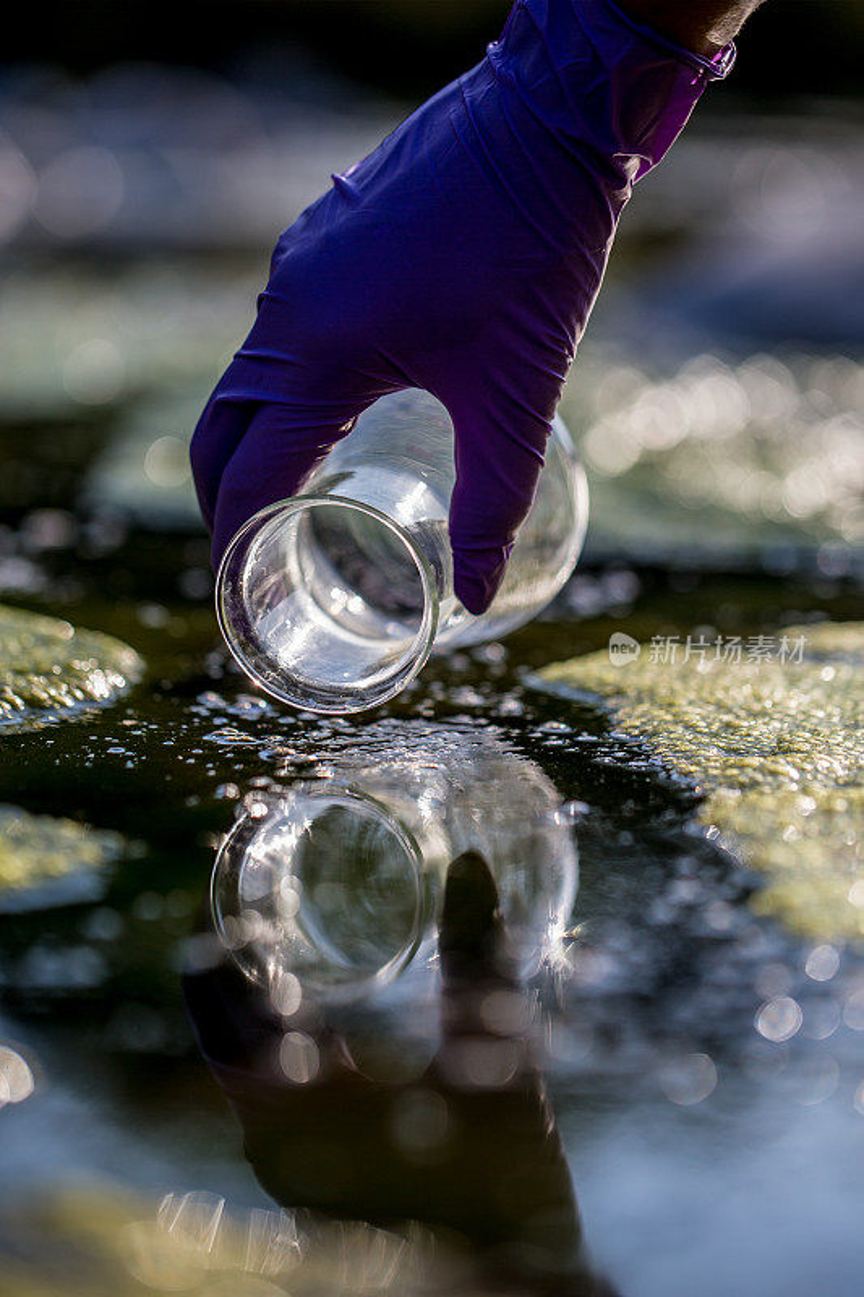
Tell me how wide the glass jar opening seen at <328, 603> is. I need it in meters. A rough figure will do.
0.06 m
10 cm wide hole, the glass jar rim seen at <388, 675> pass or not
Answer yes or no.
Yes
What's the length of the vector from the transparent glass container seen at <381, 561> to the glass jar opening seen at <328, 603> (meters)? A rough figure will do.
0.02 m
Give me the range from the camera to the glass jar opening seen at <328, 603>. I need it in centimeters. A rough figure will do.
57 cm
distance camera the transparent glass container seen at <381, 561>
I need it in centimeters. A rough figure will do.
57 cm
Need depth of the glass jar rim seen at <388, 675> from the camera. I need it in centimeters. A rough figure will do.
54 cm
